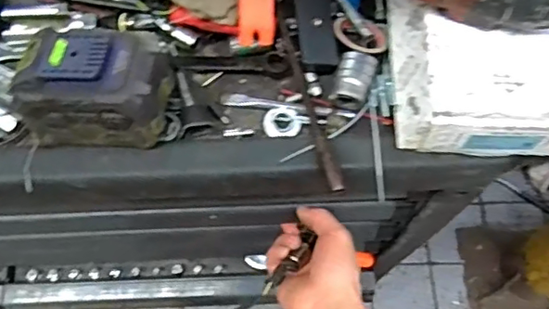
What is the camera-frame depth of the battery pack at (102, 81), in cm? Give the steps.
Opposite edges: (9, 88), (172, 88)
Physical size parallel to the image plane ≈ 13.9 cm
Size in pixels = 172 − 9 = 163 px
Focal length ≈ 570 px
Depth = focal length × physical size ÷ size in pixels = 570 × 13.9 ÷ 163 = 48.6 cm
